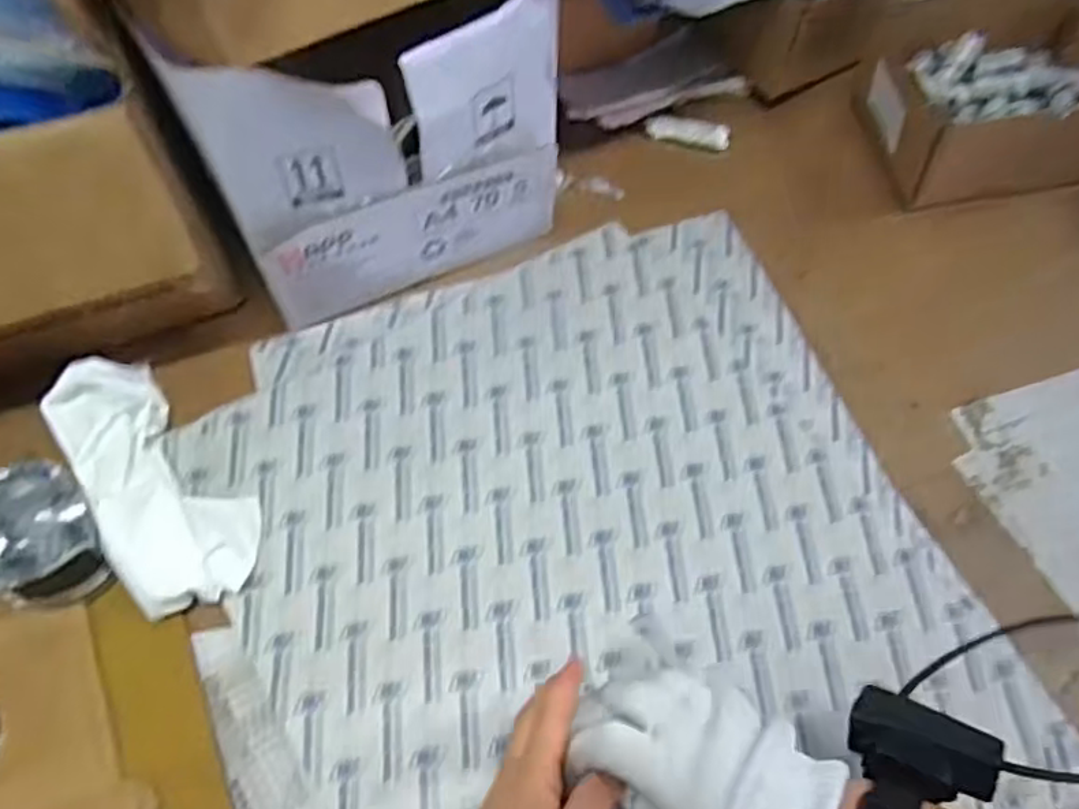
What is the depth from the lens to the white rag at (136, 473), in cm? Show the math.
Edge pixels: (101, 358), (214, 604)
Actual size across the view: about 17.8 cm
Size in pixels = sqrt((214 - 101)^2 + (604 - 358)^2) = 271 px
Focal length: about 810 px
Distance from the camera = focal length * actual size / size in pixels = 810 * 17.8 / 271 = 53.2 cm
